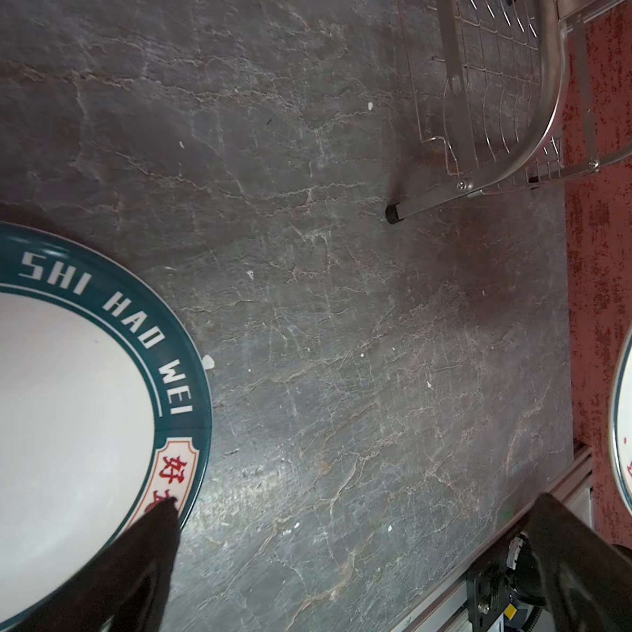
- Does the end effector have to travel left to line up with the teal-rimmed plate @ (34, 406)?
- Yes.
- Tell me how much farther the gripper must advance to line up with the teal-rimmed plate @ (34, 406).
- 65 mm.
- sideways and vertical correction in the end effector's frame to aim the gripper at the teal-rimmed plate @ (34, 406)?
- 147 mm to the left; 21 mm down.
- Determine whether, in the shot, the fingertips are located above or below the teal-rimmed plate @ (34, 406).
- Below.
